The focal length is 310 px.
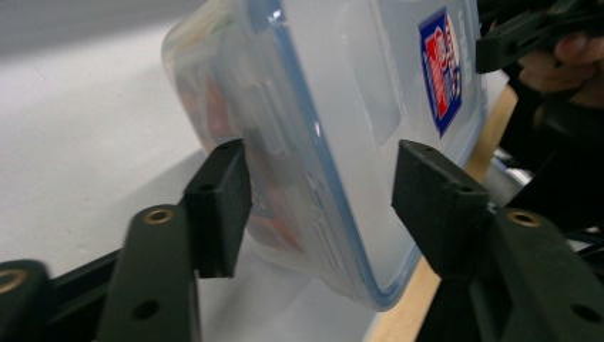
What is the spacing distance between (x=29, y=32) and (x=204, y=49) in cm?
14.1

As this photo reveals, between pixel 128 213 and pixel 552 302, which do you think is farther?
pixel 128 213

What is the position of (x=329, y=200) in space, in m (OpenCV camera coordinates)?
(0.008, 0.009, 0.094)

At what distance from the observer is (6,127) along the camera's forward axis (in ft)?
0.45

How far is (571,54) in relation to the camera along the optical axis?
20.0 cm

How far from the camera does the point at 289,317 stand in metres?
0.14

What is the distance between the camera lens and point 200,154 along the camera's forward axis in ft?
0.56

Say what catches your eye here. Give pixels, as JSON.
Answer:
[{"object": "container", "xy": [342, 107]}]

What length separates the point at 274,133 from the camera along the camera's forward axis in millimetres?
93

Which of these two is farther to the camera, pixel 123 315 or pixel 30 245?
pixel 30 245

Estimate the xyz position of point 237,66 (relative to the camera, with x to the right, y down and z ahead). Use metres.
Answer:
(-0.019, -0.030, 0.089)

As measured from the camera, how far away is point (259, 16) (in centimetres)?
7.7

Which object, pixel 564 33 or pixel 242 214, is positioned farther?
pixel 564 33

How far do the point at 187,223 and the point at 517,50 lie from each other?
0.21m

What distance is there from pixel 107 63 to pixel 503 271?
20.7 cm

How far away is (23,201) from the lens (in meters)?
0.12

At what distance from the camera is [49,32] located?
0.17 meters

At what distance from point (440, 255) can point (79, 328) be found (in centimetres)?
8.6
